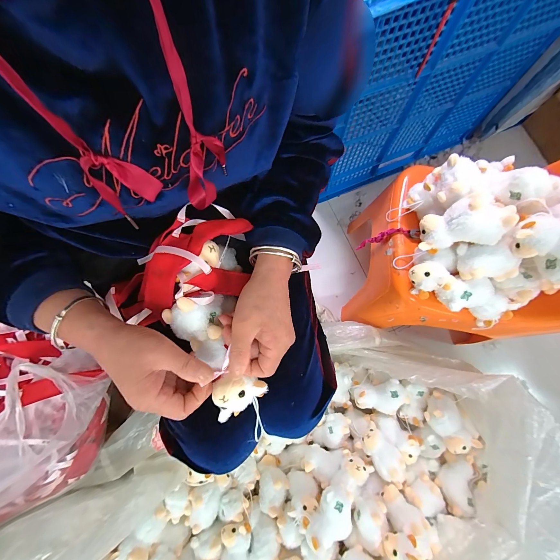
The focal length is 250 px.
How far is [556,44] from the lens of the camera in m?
0.60

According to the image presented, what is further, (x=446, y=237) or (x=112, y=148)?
(x=446, y=237)

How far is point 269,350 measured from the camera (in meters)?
0.27

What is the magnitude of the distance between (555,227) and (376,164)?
0.56 metres

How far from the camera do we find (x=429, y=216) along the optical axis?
436 mm

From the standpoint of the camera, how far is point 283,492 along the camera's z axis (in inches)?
23.22

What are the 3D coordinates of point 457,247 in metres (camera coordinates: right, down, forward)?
(0.310, -0.056, 0.436)

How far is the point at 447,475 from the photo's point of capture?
58.9 centimetres

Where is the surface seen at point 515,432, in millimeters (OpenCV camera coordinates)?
(402, 261, 429)

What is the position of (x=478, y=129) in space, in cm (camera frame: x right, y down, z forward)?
(64.9, -49.3, 82.0)

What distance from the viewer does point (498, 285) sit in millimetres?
448

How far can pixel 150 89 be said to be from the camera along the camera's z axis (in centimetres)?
18.0

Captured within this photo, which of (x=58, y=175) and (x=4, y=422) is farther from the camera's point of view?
(x=4, y=422)

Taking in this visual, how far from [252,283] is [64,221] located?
7.75 inches

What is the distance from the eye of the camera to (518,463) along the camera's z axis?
420mm

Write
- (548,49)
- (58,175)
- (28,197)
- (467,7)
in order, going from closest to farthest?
(58,175) → (28,197) → (467,7) → (548,49)

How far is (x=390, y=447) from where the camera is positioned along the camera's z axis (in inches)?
23.16

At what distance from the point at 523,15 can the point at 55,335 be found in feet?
3.12

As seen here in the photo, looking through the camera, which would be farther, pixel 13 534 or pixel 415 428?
pixel 415 428

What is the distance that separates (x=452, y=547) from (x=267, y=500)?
14.20 inches

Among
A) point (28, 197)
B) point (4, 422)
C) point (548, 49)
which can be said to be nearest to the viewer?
point (28, 197)

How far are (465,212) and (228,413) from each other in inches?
17.56

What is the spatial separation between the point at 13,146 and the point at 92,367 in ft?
1.51
